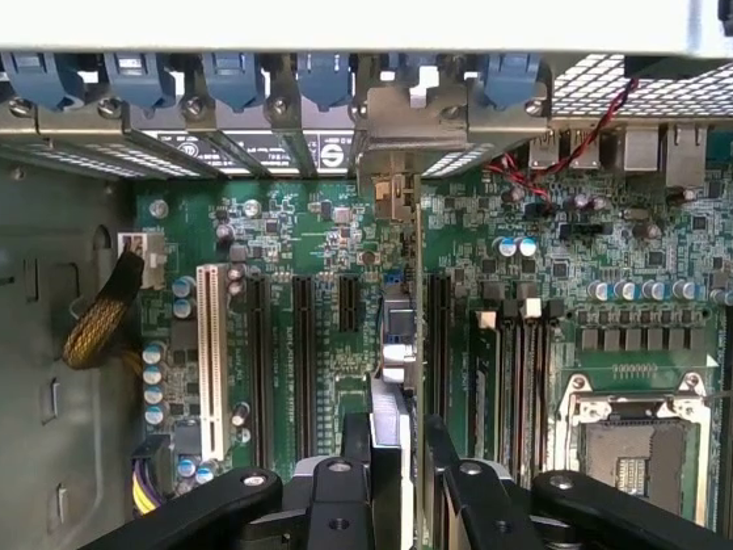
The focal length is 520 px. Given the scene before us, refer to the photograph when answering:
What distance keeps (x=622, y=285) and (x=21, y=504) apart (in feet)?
0.811

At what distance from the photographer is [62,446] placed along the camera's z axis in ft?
0.592

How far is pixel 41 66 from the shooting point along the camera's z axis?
0.341 feet

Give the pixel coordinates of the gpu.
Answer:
(397, 345)

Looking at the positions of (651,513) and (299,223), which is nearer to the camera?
(651,513)

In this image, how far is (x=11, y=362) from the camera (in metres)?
0.153

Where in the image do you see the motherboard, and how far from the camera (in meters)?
[290,234], 0.233 meters

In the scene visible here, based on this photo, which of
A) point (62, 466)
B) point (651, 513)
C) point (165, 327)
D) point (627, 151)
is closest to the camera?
point (651, 513)

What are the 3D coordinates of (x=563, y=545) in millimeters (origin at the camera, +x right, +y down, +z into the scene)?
(37, 50, 96)

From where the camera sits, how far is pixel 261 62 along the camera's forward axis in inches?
4.49

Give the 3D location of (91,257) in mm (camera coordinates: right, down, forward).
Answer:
(-110, -7, 203)

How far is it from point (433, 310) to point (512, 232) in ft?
0.167

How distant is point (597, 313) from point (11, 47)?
0.238m

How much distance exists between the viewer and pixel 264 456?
0.238 m

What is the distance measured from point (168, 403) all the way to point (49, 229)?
0.320 ft

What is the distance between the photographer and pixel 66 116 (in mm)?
119

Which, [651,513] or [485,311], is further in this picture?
[485,311]

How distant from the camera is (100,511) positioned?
20.7cm

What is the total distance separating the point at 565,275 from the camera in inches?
9.45
